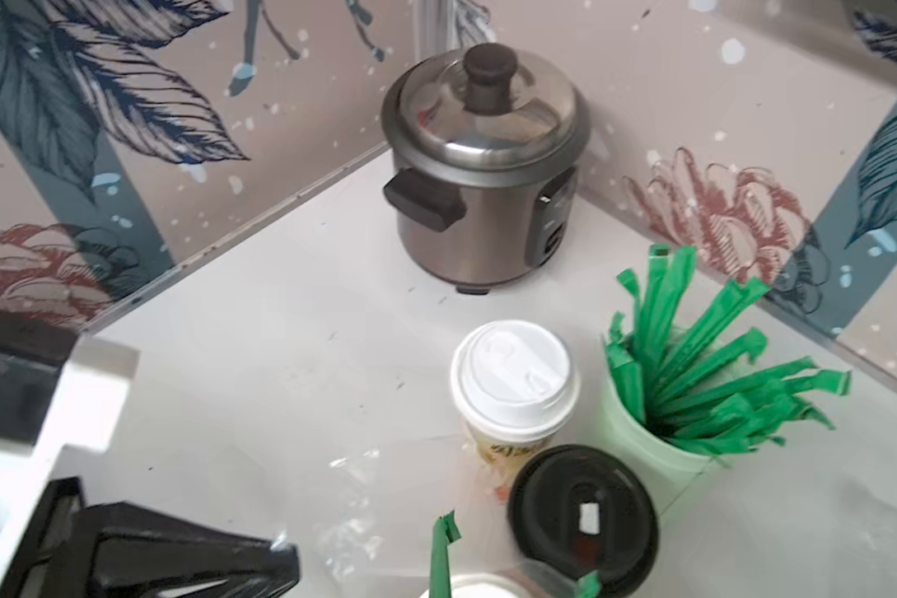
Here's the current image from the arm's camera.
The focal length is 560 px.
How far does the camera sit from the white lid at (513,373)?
14.6 inches

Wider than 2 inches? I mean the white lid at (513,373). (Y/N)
Y

